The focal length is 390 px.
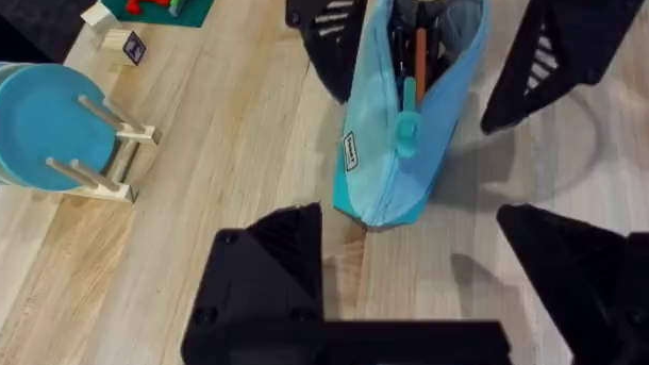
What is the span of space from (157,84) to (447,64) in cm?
32.1

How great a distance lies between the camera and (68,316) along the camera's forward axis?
1.155 ft

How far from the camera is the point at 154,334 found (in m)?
0.33

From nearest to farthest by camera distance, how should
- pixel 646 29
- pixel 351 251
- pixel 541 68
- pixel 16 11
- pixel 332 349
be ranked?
pixel 332 349
pixel 541 68
pixel 351 251
pixel 646 29
pixel 16 11

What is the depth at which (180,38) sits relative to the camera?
47.6 centimetres

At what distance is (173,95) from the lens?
0.44 meters

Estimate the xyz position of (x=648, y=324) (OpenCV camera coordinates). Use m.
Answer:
(0.082, 0.036, 0.098)

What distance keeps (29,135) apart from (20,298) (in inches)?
6.20

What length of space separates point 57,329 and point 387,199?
31.7 centimetres

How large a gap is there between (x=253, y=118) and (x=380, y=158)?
6.97 inches

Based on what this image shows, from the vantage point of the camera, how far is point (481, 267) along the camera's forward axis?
12.59 inches

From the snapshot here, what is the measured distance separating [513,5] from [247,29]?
11.90 inches

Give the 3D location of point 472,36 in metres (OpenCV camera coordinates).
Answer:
(0.126, -0.124, 0.330)

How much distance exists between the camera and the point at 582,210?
0.33 m

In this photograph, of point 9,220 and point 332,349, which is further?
point 9,220

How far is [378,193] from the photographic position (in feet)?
0.96

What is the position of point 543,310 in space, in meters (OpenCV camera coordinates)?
(0.170, 0.099, 0.301)

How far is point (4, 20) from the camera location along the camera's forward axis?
1183 mm

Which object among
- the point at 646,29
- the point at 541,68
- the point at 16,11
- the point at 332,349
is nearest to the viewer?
the point at 332,349

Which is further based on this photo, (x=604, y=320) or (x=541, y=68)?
(x=541, y=68)

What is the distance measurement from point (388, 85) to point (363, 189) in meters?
0.08

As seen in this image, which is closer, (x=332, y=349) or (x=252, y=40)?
(x=332, y=349)

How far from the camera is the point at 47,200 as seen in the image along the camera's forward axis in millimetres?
407
